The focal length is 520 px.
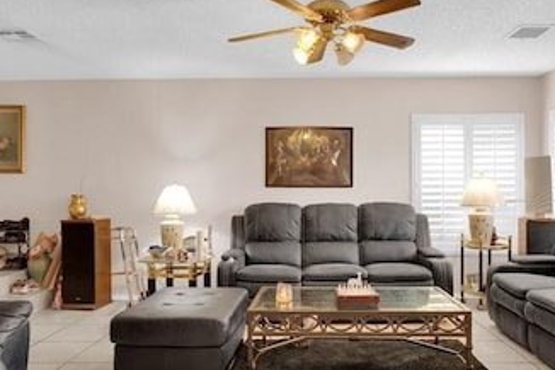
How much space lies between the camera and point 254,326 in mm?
3243

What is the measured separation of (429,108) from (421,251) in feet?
5.96

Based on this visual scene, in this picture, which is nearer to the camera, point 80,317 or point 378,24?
point 378,24

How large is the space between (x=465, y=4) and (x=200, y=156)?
3.46m

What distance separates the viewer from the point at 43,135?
630 centimetres

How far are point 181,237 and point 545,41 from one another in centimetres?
397

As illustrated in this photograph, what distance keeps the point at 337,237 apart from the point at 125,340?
2951 millimetres

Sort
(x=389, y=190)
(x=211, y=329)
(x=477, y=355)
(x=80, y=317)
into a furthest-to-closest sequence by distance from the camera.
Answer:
(x=389, y=190) → (x=80, y=317) → (x=477, y=355) → (x=211, y=329)

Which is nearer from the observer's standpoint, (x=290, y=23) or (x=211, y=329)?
(x=211, y=329)

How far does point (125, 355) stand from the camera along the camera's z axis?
3.09m

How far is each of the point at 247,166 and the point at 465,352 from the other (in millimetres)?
3595

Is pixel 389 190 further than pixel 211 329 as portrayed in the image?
Yes

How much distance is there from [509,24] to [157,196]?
4.13 metres

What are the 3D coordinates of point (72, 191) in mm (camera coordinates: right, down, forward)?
(-2417, 91, 6258)

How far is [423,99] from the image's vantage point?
608cm

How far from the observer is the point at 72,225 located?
552 centimetres

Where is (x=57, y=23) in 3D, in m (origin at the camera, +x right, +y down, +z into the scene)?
(-1.76, -1.29, 4.30)

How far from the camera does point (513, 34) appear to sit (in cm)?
444

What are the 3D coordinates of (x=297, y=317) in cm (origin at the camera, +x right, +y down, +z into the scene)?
(13, 84, 325)

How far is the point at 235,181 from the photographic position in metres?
6.14

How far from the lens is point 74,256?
18.1 ft

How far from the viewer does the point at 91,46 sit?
494cm

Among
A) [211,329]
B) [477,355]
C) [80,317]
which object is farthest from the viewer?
[80,317]
